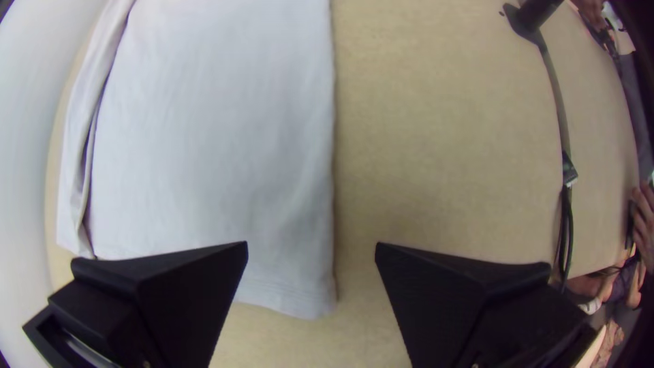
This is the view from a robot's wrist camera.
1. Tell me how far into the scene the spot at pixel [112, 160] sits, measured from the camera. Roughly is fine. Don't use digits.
Eighteen centimetres
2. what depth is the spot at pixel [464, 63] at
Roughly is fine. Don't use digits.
Thirteen centimetres
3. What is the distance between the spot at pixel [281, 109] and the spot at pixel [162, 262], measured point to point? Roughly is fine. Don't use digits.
Twelve centimetres
